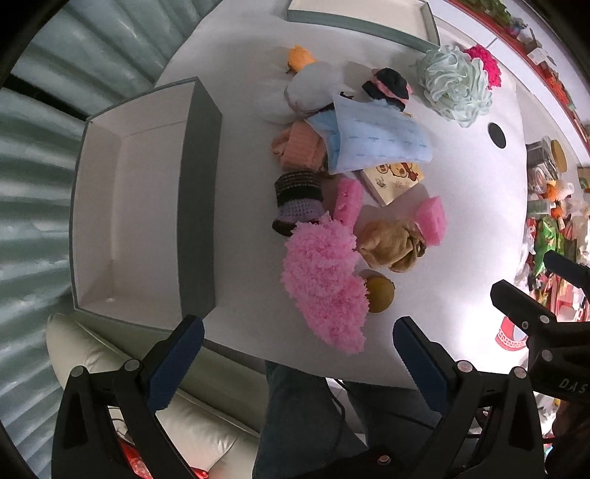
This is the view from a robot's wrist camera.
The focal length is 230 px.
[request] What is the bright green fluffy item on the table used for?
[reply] The fluffy item is pink, not green.
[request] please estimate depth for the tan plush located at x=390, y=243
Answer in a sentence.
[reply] From where the picture was taken, the tan plush located at x=390, y=243 is about 24 cm away.
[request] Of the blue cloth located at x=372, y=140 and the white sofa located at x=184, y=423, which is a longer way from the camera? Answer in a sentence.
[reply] Of the blue cloth located at x=372, y=140 and the white sofa located at x=184, y=423, the one sitting further away is the white sofa.
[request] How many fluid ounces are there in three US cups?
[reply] Three US cups hold 24 US fluid ounces.
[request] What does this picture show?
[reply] A robot or hand-held gripper's view looks down on a white table holding a pile of soft items and a box, with someone's legs at the table's edge.
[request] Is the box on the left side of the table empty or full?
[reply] The box on the left is empty.
